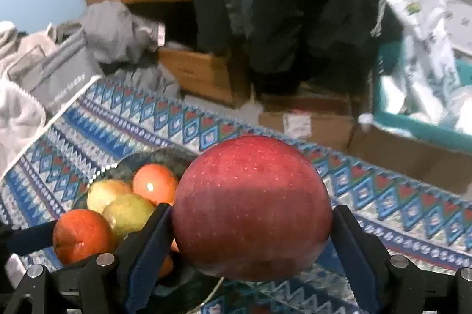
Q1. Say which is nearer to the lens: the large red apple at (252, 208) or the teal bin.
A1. large red apple

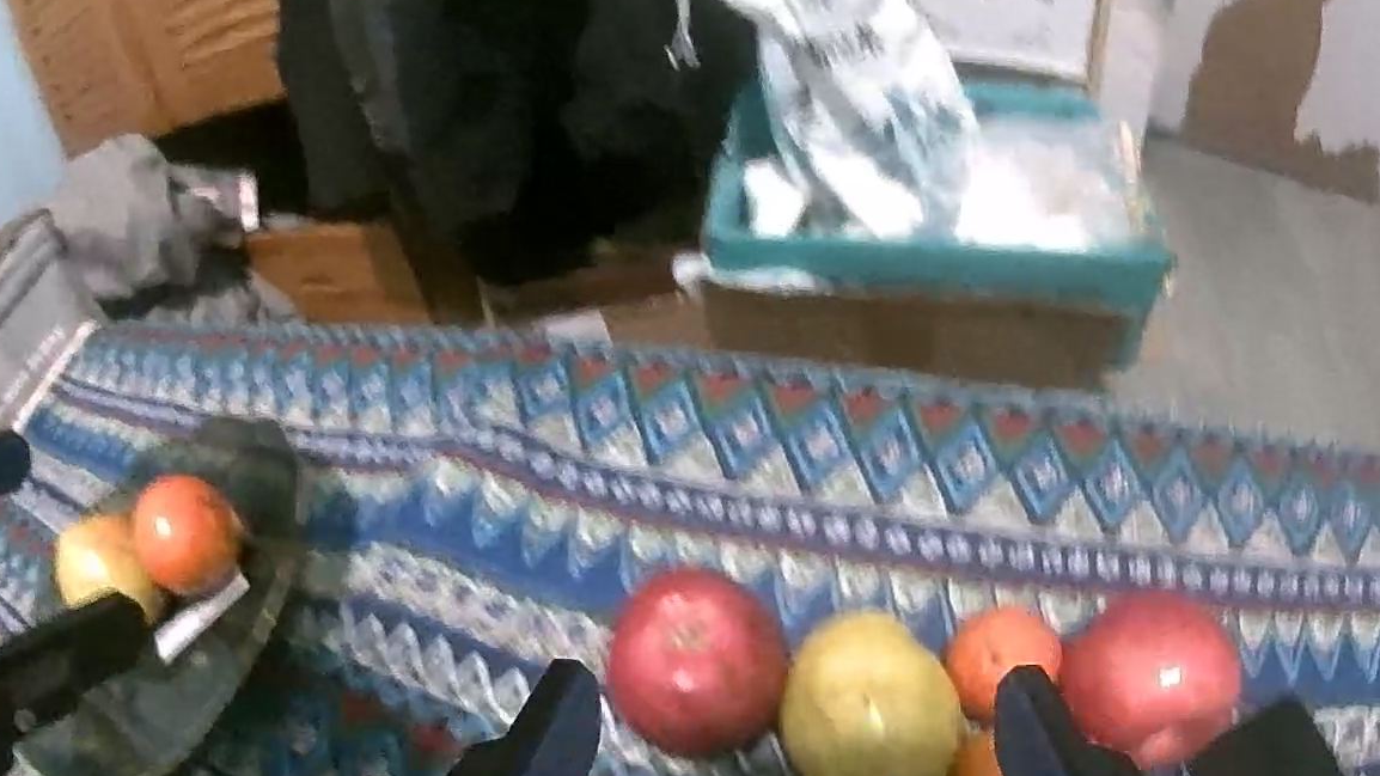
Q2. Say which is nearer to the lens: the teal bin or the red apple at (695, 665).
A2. red apple

